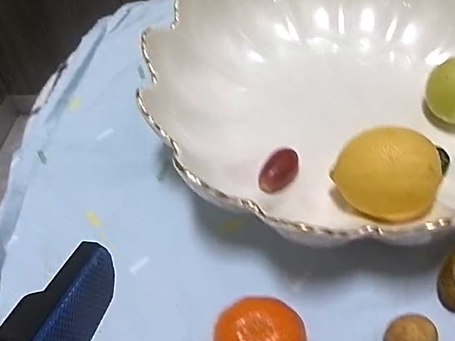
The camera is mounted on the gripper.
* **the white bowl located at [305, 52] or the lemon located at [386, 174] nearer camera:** the lemon
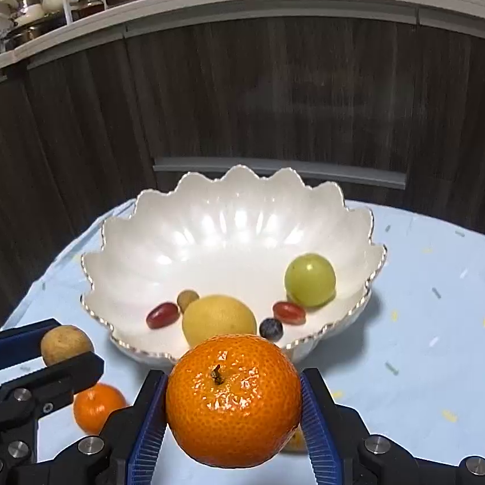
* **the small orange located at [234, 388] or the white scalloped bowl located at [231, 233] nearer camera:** the small orange
